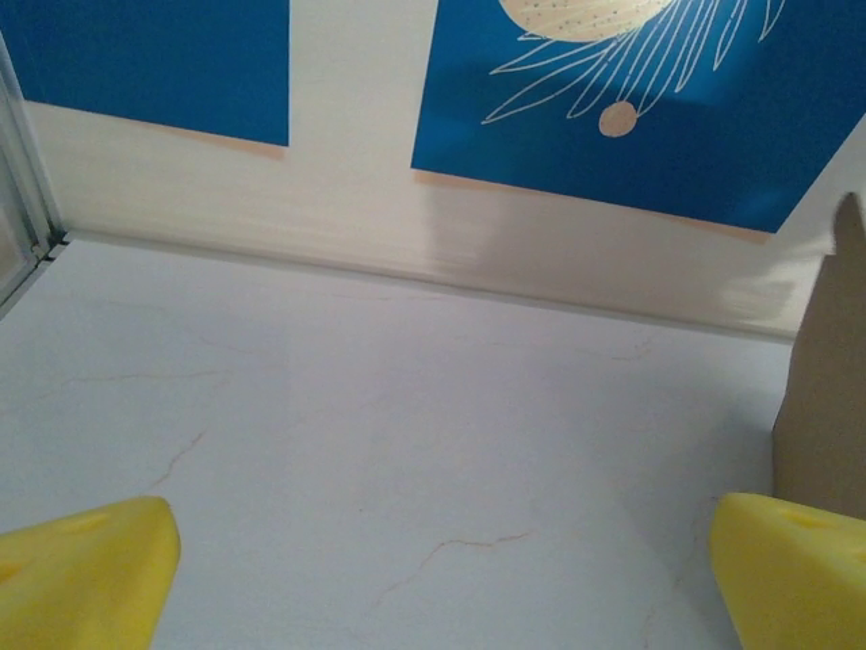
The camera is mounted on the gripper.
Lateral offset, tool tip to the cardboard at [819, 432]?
29.7 centimeters to the right
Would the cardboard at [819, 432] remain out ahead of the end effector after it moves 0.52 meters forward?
no
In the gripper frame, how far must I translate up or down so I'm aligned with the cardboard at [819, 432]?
18.2 centimeters down
